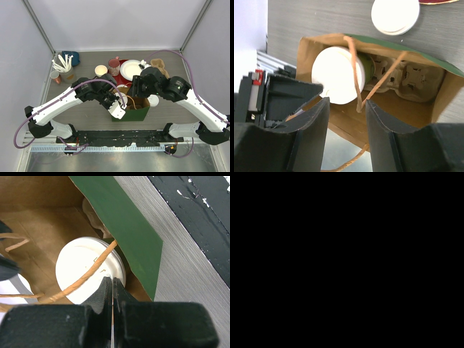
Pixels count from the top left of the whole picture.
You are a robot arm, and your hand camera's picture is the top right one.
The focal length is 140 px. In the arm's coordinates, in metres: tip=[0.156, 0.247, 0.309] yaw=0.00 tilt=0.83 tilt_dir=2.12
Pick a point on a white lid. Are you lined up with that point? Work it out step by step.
White lid: pixel (332, 73)
Where the gripper would land if lowered vertically: (395, 77)
Gap right in the image ~ -0.054 m
Gap up in the image ~ 0.024 m
Image right, in the arm's axes = (cos(yaw), sin(yaw)) = (cos(0.00), sin(0.00)) = (1.000, 0.000)
Image up, in the arm's axes = (-sin(yaw), cos(yaw)) = (0.000, 1.000)
Move = gap right * image right + gap up * image up = -0.054 * (1.000, 0.000) + 0.024 * (0.000, 1.000) = (-0.054, 0.024) m
Goal = tip + move = (0.156, 0.247) + (-0.054, 0.024) = (0.102, 0.271) m
Distance to move = sqrt((-0.054)**2 + 0.024**2) = 0.059 m
Lined up (within 0.02 m)? 0.059 >= 0.02, so no
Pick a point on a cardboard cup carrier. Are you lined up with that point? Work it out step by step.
Cardboard cup carrier: pixel (403, 77)
Where the gripper would land if lowered vertically: (395, 77)
Gap right in the image ~ 0.017 m
Gap up in the image ~ 0.002 m
Image right, in the arm's axes = (cos(yaw), sin(yaw)) = (cos(0.00), sin(0.00)) = (1.000, 0.000)
Image up, in the arm's axes = (-sin(yaw), cos(yaw)) = (0.000, 1.000)
Move = gap right * image right + gap up * image up = 0.017 * (1.000, 0.000) + 0.002 * (0.000, 1.000) = (0.017, 0.002) m
Goal = tip + move = (0.156, 0.247) + (0.017, 0.002) = (0.173, 0.249) m
Distance to move = sqrt(0.017**2 + 0.002**2) = 0.017 m
Lined up (within 0.02 m)? 0.017 < 0.02, so yes
